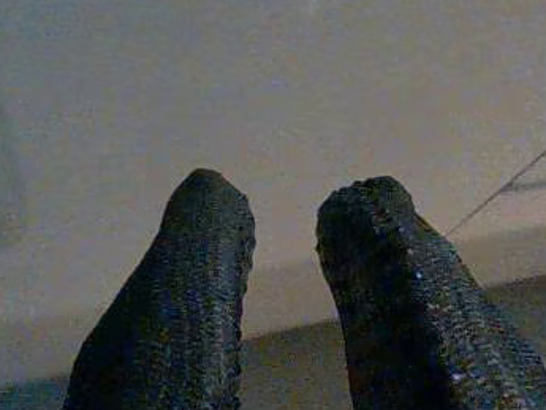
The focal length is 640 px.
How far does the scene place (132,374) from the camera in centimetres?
6.2

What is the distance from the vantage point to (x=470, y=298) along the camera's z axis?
7.2cm

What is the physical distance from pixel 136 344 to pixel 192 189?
0.102 ft

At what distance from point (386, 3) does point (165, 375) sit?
18.6cm

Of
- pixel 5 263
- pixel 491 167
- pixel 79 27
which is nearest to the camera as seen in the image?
pixel 79 27

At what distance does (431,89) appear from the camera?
0.28 m

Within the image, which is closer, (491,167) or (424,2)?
(424,2)

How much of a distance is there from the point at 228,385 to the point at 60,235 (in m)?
0.26

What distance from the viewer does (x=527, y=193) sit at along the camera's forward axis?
479 millimetres

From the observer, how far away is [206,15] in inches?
7.69

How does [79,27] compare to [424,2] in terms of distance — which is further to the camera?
[424,2]

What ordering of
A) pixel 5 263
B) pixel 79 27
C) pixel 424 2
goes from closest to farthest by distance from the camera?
pixel 79 27, pixel 424 2, pixel 5 263

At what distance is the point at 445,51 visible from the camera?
258mm

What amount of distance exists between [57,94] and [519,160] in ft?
1.00

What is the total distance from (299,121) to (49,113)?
10.5 centimetres

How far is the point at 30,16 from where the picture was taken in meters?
0.17

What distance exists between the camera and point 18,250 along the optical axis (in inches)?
12.12

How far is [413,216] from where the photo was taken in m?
0.09

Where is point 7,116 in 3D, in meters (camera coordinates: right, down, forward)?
(-0.092, -0.031, 0.212)

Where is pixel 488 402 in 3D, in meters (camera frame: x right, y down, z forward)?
(0.020, 0.018, 0.061)

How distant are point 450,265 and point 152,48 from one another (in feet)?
0.49

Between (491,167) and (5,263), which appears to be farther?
(491,167)

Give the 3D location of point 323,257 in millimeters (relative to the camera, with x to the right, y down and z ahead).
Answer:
(8, 8, 101)
